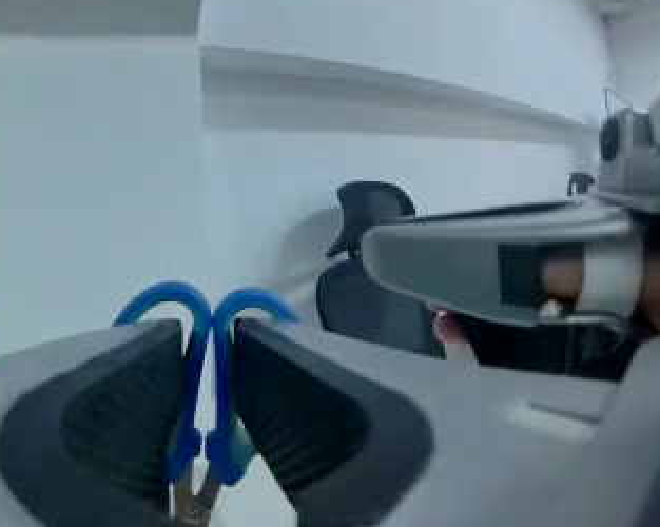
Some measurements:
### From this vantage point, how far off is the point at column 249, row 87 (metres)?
around 0.707 metres

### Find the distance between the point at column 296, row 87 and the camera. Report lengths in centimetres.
around 78.8 centimetres

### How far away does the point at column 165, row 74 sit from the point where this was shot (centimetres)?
around 43.1 centimetres

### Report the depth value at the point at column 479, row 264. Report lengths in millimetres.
around 114 millimetres

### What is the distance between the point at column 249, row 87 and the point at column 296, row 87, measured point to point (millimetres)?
around 143 millimetres

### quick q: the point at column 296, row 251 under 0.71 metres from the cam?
no

